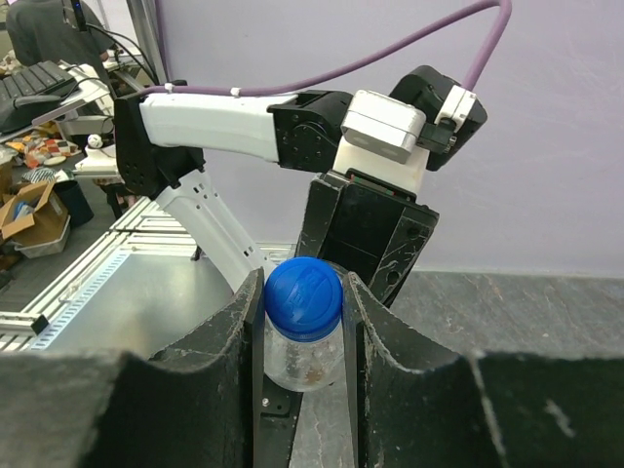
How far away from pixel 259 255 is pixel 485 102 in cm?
45.9

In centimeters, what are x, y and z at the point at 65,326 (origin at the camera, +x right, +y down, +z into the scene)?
(-46.0, 17.1, 71.1)

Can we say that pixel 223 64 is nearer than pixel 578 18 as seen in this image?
No

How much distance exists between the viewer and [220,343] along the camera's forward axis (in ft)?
0.263

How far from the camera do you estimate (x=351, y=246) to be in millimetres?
259

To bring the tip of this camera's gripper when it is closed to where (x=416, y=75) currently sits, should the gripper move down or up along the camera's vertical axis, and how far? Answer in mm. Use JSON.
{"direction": "up", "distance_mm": 133}

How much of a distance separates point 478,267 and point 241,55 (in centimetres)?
62.9

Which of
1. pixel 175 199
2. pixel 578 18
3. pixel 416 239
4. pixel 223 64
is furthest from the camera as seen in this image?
pixel 223 64

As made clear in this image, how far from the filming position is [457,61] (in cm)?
61.5

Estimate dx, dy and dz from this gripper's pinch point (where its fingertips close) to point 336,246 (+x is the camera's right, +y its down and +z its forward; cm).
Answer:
(2.0, -1.0, 11.3)

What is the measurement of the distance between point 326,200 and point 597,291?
26.91 inches

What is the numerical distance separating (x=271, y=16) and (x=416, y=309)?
557mm

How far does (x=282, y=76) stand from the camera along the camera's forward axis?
0.673 metres

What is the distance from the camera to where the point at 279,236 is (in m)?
0.867

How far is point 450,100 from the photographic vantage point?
8.36 inches

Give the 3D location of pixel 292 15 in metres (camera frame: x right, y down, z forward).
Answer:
(-0.030, -0.357, 0.615)

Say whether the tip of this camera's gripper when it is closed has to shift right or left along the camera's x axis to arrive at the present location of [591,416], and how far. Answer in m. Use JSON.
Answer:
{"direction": "right", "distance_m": 0.026}

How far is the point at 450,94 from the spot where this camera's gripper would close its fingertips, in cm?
14.3

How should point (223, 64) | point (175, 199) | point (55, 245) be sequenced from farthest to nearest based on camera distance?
1. point (55, 245)
2. point (223, 64)
3. point (175, 199)

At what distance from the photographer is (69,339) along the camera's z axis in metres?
0.683

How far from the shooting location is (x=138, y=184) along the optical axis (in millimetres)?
471

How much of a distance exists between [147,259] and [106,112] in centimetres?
32.5

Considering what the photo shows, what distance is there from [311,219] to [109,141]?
4.207 ft

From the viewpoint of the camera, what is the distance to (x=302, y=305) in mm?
107

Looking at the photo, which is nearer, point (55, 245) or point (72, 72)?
point (72, 72)

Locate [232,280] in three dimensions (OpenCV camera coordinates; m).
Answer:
(-0.105, 0.061, 0.517)

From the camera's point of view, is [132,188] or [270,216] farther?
[270,216]
